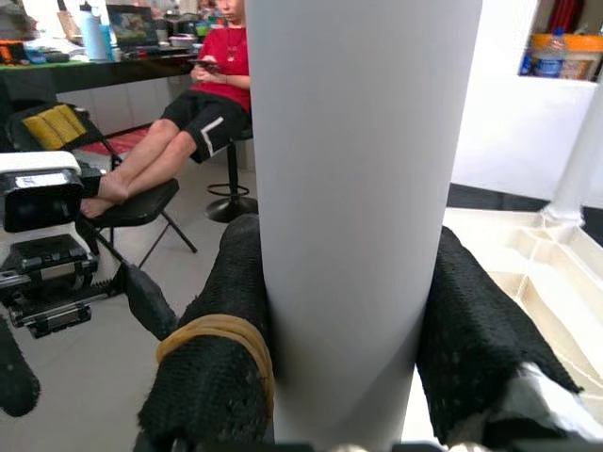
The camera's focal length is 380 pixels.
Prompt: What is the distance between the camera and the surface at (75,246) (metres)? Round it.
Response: 0.25 metres.

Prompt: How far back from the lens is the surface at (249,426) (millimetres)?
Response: 60 millimetres.

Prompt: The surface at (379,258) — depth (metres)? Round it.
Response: 0.06 metres.

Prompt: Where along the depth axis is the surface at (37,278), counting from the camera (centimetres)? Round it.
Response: 23 centimetres.

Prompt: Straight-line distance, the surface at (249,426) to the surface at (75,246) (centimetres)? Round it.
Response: 23 centimetres.

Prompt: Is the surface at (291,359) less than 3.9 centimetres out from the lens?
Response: No.

